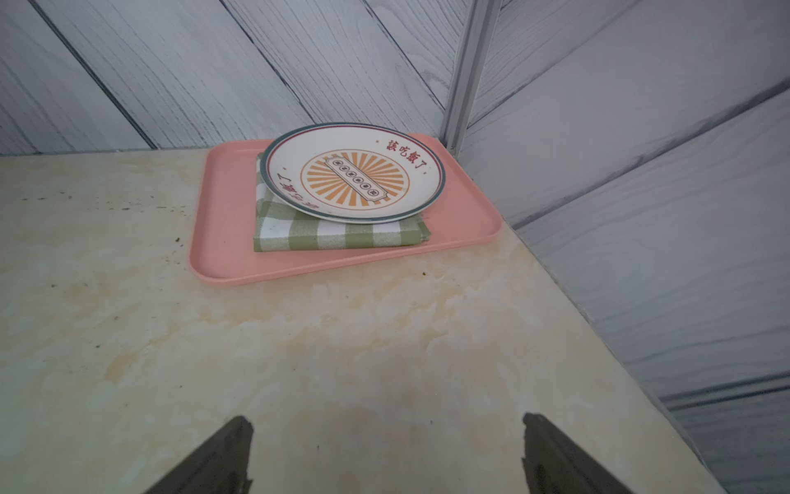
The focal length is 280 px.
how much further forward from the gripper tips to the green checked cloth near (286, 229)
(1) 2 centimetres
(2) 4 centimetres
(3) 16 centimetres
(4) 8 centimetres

3

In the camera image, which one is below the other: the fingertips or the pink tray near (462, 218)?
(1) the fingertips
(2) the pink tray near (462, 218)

1

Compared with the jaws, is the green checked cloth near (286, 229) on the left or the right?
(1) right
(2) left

2

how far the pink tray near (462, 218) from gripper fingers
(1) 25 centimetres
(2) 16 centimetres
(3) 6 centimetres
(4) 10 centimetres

1

